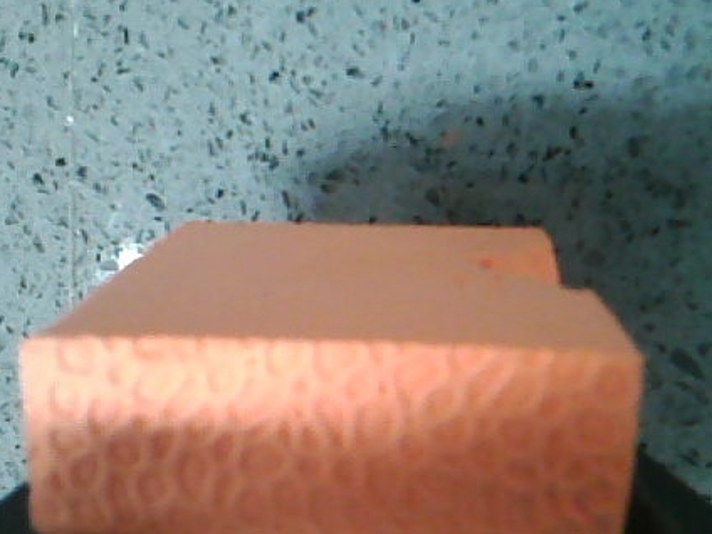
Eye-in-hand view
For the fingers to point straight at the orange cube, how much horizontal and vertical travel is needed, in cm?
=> left: 0.4 centimetres, up: 2.7 centimetres
